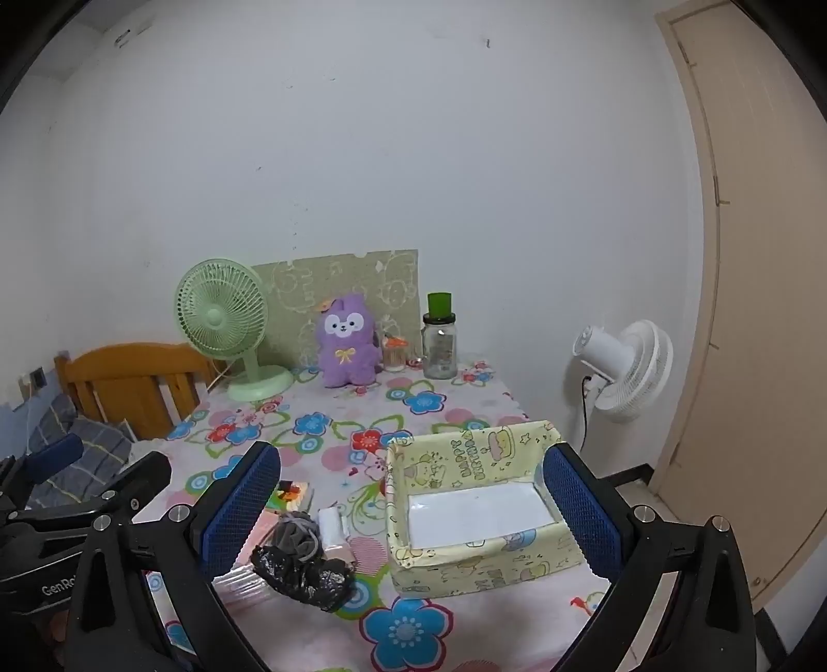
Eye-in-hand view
Is the purple plush rabbit broader than 200 mm?
Answer: no
Moving the white fan at pixel (633, 365) toward the purple plush rabbit: is that a move to the left or to the right in this view?
Answer: left
what's the camera-frame offset from the purple plush rabbit at pixel (349, 355) to the green desk fan at pixel (219, 297) (left/right, up/down, forward/back)? Report lengths in mm. Positive means right and up and forward.
Answer: (-236, 114, -161)
